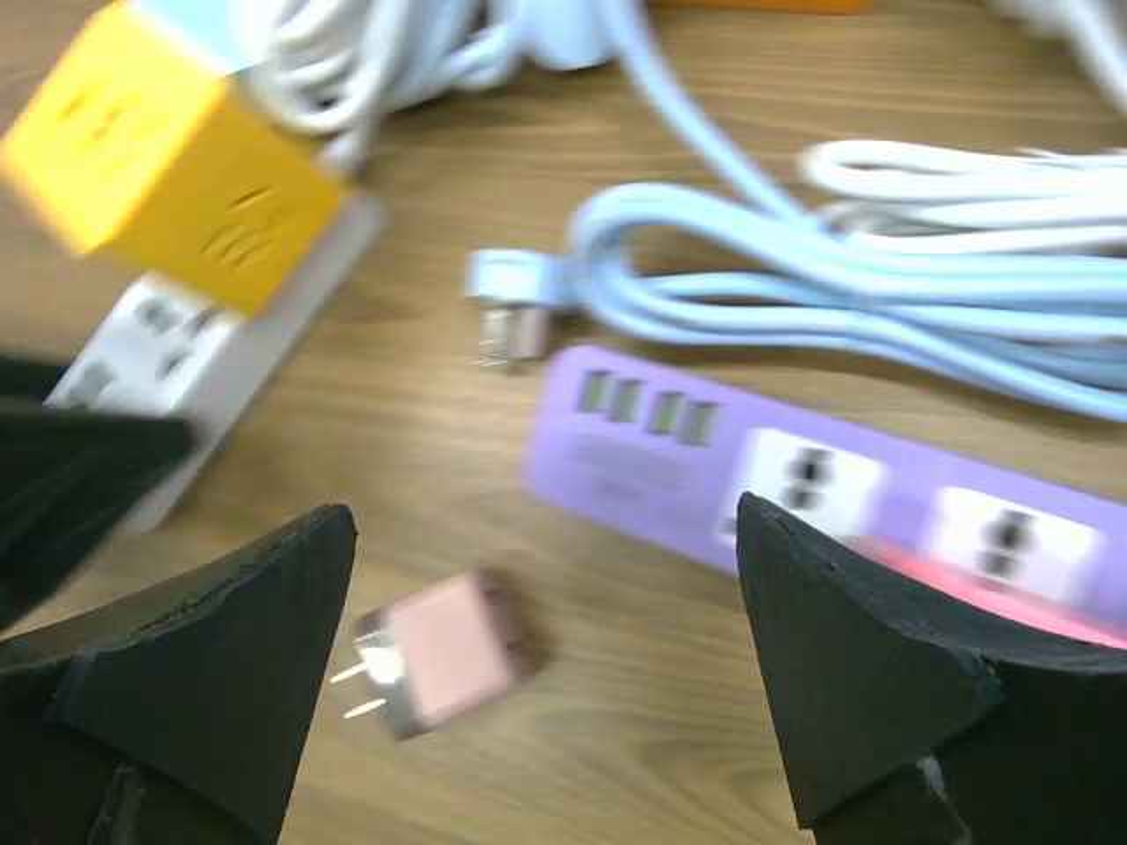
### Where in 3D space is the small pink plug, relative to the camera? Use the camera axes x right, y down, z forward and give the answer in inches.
-1.5, 2.7, 8.3

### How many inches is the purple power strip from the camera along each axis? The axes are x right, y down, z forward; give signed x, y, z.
2.4, 0.5, 7.3

